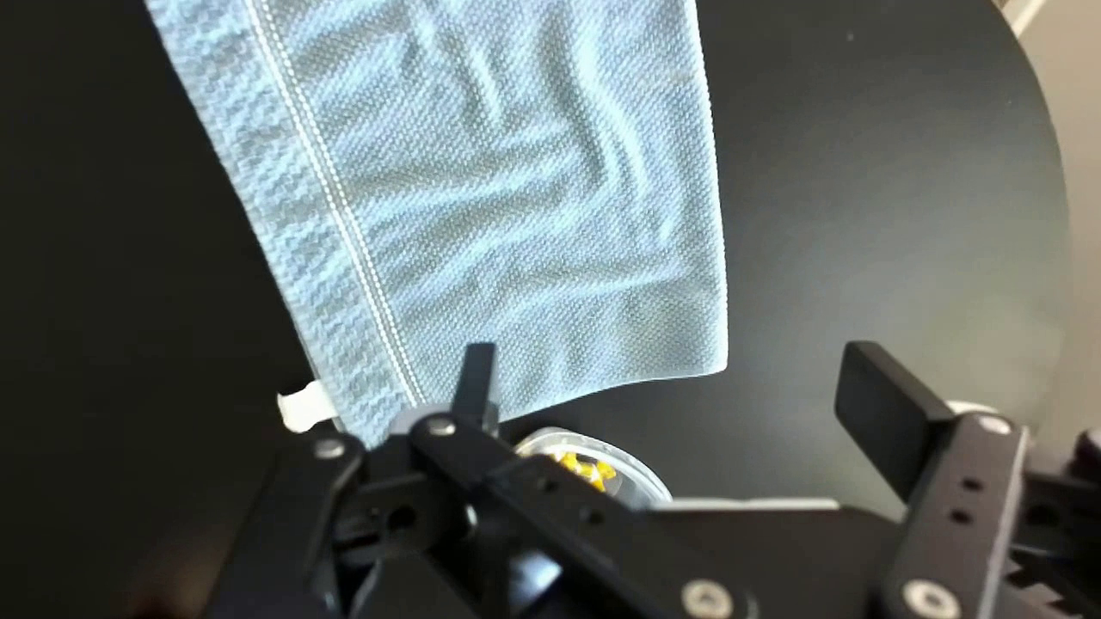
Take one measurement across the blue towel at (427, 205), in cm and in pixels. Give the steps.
Real size ≈ 34.8 cm
Edge pixels: (251, 223), (716, 176)
Size in the image = sqrt((716 - 251)^2 + (223 - 176)^2) = 467 px
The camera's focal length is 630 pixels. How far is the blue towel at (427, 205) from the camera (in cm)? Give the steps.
Distance from the camera = focal length * real size / size in the image = 630 * 34.8 / 467 = 46.9 cm
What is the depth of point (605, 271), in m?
0.51
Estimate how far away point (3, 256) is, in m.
0.43
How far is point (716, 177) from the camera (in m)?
0.50
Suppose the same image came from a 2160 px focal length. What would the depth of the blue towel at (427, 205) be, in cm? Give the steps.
Distance from the camera = focal length * real size / size in the image = 2160 * 34.8 / 467 = 161.0 cm
